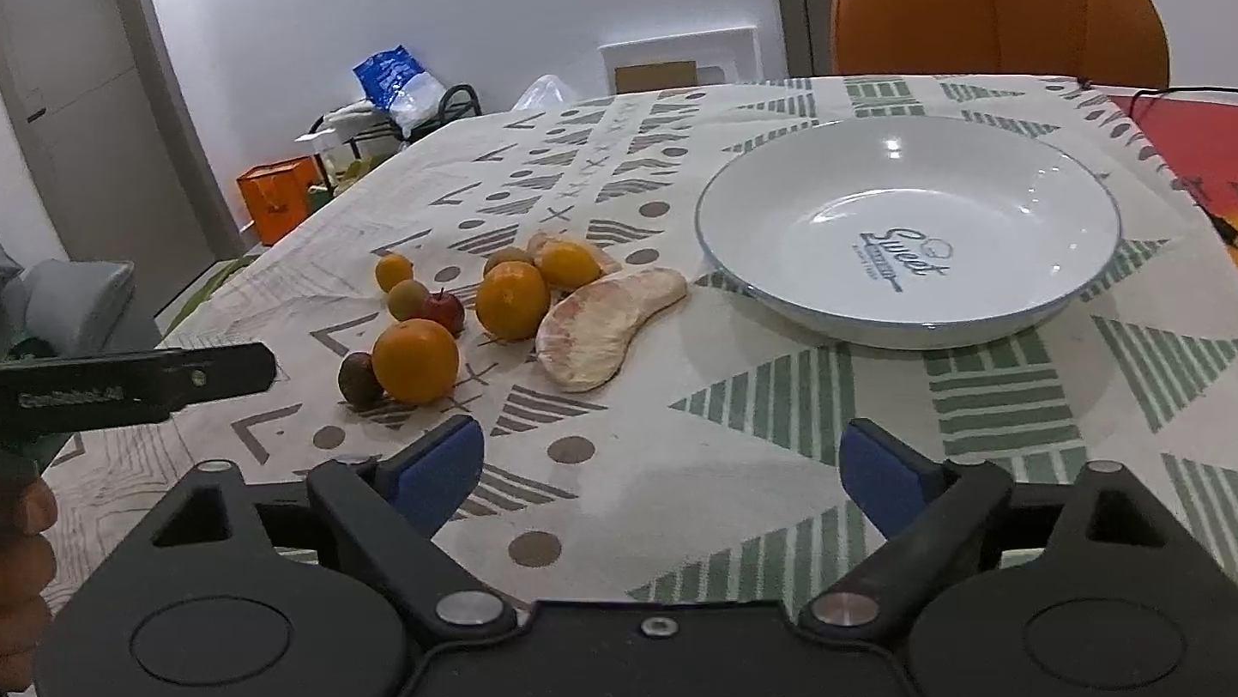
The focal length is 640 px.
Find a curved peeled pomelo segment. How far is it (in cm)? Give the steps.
Pixel: (586, 333)
Opposite edges: (576, 291), (631, 340)
Span in pixels = sqrt((631 - 576)^2 + (340 - 291)^2) = 74 px
True span: about 3.5 cm
Depth = focal length * true span / span in pixels = 640 * 3.5 / 74 = 30.3 cm
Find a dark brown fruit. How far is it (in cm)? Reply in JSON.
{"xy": [357, 379], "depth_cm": 28.0}
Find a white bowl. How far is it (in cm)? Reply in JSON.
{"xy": [881, 233], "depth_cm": 32.6}
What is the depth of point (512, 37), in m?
1.883
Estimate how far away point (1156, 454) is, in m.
0.174
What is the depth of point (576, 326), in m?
0.287
